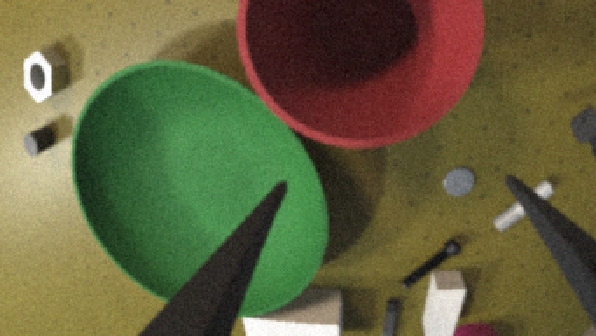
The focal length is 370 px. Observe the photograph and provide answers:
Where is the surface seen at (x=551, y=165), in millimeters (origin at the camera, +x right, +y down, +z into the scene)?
(162, 3, 201)

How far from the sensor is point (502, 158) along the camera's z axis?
0.672 feet

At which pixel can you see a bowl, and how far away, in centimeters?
(194,181), 24.3 centimeters

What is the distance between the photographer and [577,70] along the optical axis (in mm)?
174

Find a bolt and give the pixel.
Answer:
(432,263)

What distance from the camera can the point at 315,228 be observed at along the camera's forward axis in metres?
0.21

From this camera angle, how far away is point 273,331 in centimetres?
24.3

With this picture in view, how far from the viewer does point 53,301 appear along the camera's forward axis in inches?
14.05

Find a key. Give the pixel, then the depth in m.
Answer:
(589,132), 0.183 m

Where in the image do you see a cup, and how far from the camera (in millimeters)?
[360,25], 185 millimeters

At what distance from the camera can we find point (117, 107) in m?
0.21

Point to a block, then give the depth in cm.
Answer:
(443, 305), 23.3 cm

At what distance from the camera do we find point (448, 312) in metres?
0.23

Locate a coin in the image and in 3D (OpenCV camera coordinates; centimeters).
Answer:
(458, 181), at (9.8, 1.0, 21.3)

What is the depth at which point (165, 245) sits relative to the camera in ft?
0.84

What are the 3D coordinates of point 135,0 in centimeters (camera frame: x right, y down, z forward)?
(-10.8, -10.0, 20.6)
